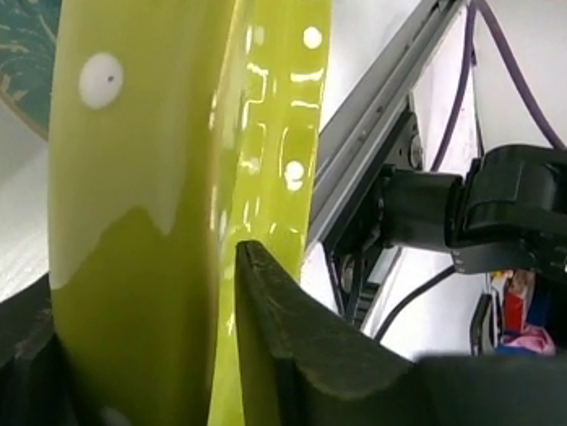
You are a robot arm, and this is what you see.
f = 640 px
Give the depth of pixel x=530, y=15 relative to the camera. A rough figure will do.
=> It's 28 in away.
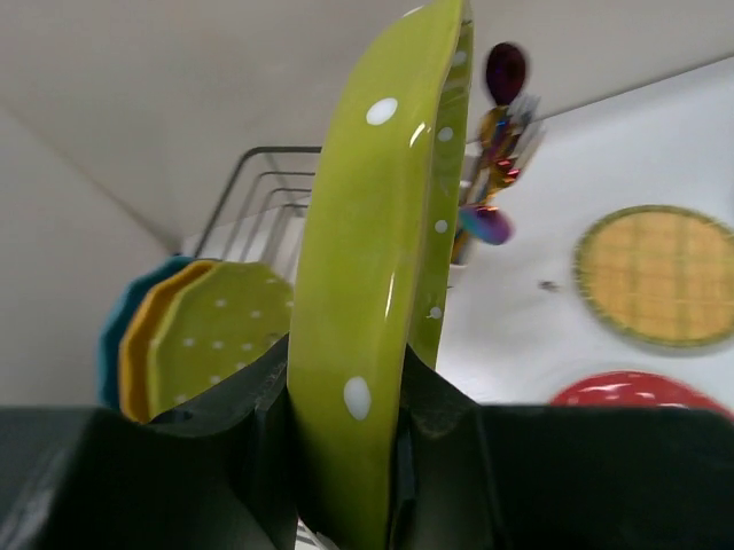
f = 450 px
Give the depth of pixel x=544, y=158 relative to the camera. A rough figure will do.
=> It's 24 in away.
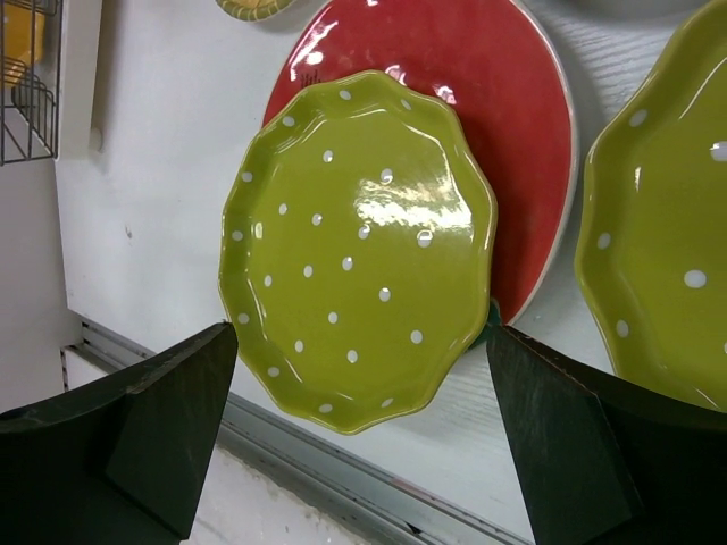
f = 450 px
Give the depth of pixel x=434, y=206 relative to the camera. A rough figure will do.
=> It's 9 in away.
